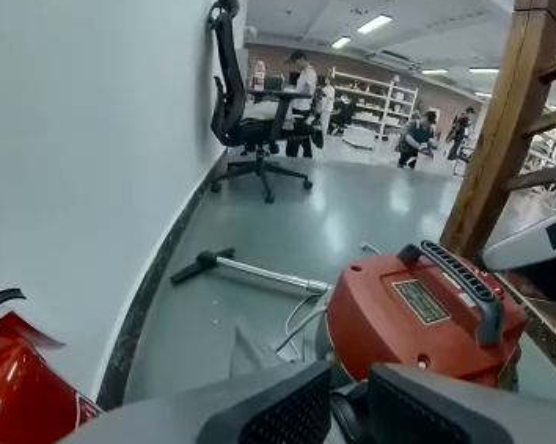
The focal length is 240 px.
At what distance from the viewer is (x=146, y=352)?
58.1 centimetres

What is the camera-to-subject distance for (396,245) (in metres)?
1.11

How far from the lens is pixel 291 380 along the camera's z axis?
83 millimetres

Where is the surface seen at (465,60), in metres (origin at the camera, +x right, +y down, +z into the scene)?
(3.925, -3.952, 3.832)

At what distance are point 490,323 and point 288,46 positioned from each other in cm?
720.1

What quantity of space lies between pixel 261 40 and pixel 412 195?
19.987 ft

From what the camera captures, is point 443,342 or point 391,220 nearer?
point 443,342

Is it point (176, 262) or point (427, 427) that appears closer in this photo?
point (427, 427)

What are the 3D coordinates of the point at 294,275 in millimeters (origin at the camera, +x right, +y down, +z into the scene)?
(58, 202, 892)

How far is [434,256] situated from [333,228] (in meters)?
1.05

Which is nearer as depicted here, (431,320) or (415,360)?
(415,360)

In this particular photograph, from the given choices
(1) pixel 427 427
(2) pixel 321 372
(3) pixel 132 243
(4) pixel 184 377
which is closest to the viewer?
(1) pixel 427 427

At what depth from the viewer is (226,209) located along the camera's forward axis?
1.39 m

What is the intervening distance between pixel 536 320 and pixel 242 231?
4.403 ft

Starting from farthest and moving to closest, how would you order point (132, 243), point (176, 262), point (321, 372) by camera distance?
point (176, 262), point (132, 243), point (321, 372)

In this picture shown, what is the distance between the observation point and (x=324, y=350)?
0.23m

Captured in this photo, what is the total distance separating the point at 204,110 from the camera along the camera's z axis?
1.48 m

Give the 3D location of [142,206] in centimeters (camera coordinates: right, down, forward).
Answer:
(-43.4, -5.6, 75.8)

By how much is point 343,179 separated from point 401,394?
210.7cm

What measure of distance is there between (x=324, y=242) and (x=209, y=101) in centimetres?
122.9

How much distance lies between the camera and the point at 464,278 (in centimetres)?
17.2

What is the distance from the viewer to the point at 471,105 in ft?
14.12

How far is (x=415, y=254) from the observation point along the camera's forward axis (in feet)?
0.80
